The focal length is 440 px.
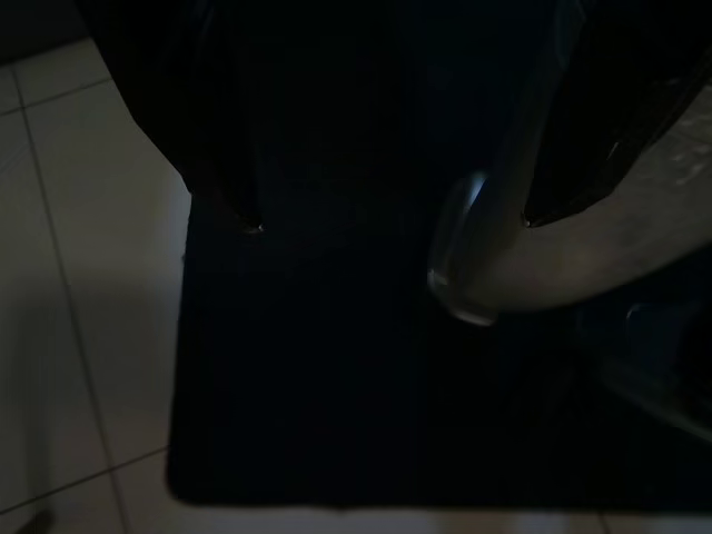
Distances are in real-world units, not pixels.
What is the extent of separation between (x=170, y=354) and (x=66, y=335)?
0.518 ft

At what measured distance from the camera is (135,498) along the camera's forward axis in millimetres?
577

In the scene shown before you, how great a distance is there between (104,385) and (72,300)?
0.14 metres

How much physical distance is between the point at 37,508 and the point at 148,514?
0.15 meters

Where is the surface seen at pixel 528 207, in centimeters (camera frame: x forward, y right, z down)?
(11.1, 4.4, -1.7)

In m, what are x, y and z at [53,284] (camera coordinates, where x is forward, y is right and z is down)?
(0.648, -0.447, 0.014)

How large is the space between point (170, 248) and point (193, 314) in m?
0.11

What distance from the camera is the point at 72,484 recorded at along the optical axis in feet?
1.92

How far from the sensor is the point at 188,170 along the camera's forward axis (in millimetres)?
81

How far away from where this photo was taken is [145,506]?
1.884 ft

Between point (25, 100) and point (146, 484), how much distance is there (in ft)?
2.12

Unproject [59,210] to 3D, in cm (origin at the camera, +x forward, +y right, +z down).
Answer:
(67.6, -45.8, -9.9)

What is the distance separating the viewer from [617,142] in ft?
0.25

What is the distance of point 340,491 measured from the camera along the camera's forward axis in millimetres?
576

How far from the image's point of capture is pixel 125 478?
0.58m

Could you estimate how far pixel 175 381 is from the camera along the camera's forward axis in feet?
1.99

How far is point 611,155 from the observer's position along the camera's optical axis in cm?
7.7

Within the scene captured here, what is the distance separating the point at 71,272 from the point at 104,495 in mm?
318
